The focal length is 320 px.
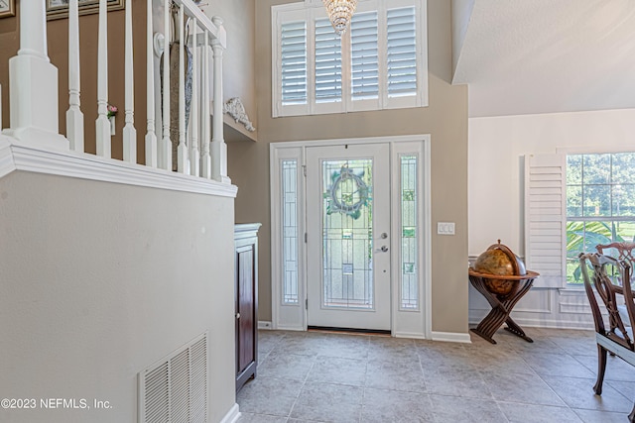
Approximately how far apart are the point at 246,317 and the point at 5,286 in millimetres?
1679

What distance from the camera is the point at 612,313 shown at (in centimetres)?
214

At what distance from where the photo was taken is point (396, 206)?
3.44 metres

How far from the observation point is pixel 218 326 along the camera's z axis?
1866mm

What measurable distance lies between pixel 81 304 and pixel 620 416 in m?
3.05

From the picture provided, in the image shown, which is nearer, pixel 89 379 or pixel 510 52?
pixel 89 379

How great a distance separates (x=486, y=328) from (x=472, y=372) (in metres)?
0.96

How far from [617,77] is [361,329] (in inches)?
138

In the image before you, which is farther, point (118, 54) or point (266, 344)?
point (266, 344)

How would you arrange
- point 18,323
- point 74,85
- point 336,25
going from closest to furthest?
1. point 18,323
2. point 74,85
3. point 336,25

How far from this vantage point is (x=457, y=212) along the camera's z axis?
10.8ft

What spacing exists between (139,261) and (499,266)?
10.8 feet

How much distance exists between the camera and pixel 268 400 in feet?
7.34

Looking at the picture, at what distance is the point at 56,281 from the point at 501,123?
14.2 ft

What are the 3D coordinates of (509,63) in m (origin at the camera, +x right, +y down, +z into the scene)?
(1.67, -1.28, 2.75)

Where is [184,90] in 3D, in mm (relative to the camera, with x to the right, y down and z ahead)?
(-680, -617, 1616)

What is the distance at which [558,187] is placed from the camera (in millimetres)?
3668

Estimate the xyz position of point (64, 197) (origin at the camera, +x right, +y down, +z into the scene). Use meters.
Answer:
(-0.78, -0.04, 0.98)

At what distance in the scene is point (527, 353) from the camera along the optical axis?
3.00 meters

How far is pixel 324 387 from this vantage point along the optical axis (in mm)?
2396

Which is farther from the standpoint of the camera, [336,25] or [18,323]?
[336,25]

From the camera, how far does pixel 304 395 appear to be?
2289 mm

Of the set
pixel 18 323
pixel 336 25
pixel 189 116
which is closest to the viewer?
pixel 18 323
